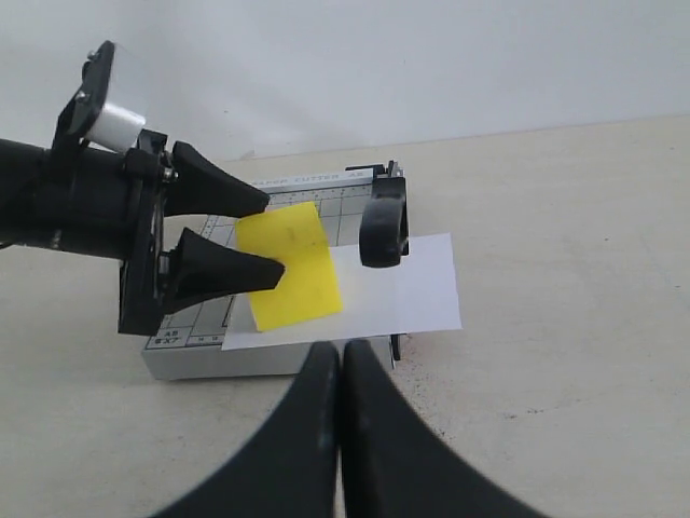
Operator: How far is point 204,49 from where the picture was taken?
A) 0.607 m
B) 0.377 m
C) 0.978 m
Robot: A) 0.607 m
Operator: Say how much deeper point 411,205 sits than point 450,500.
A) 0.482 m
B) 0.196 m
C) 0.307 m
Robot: A) 0.482 m
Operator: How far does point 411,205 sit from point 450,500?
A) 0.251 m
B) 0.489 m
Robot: B) 0.489 m
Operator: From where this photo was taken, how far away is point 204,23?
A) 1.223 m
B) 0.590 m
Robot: B) 0.590 m
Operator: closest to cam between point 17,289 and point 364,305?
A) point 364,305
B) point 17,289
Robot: A) point 364,305
